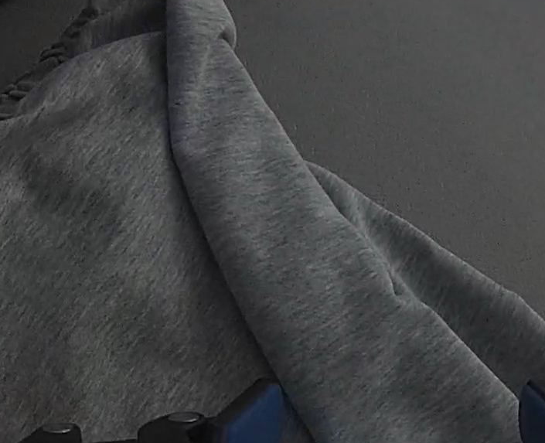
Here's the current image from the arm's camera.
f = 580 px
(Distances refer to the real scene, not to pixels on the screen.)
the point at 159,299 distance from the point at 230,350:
1 inch.
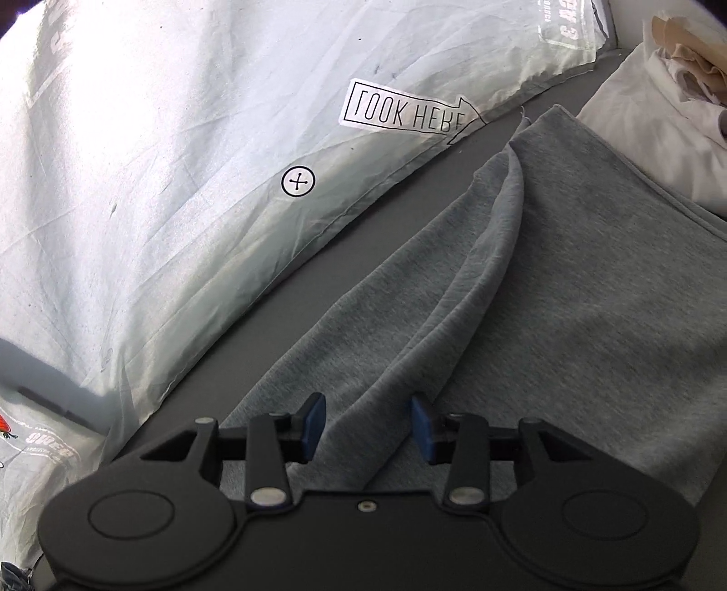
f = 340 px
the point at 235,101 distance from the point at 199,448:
10 inches.
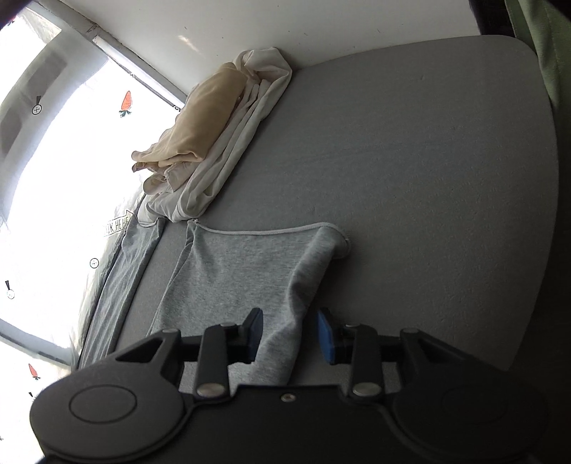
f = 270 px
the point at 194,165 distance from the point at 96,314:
19 inches.
